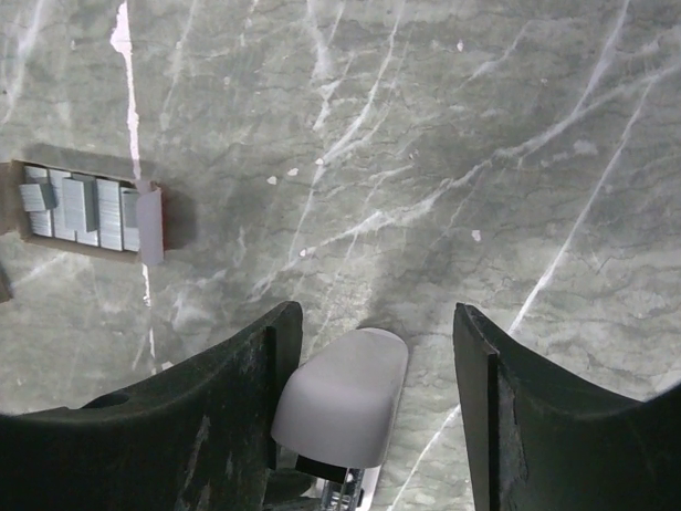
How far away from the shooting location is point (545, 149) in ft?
0.595

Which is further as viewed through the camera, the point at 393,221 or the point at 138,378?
the point at 138,378

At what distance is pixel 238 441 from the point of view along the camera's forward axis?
0.321ft

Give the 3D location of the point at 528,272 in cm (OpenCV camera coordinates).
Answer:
(8.0, 0.7, 19.6)

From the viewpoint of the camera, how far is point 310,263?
0.226 meters

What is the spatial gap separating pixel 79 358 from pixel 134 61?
167mm

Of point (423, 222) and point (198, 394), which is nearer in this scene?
point (198, 394)

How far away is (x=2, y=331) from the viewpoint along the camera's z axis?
0.299 metres

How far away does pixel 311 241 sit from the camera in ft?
0.733

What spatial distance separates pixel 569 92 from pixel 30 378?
32.8 cm

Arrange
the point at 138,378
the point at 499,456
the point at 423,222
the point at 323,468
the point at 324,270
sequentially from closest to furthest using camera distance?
the point at 499,456 < the point at 323,468 < the point at 423,222 < the point at 324,270 < the point at 138,378

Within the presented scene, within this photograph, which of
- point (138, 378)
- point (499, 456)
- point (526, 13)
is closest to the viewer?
point (499, 456)

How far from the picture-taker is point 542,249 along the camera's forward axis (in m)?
0.192

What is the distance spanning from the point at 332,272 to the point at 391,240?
1.29 inches

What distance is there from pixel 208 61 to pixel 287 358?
0.464 ft

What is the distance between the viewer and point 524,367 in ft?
0.289

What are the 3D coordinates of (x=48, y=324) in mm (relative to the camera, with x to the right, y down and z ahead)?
(-162, 39, 287)

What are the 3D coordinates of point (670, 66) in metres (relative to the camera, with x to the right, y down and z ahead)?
(0.120, -0.069, 0.160)

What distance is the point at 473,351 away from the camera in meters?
0.103

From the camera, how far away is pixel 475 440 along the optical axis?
105 millimetres

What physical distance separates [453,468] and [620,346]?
10.1 cm

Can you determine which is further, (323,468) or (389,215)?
(389,215)

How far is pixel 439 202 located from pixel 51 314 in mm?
225
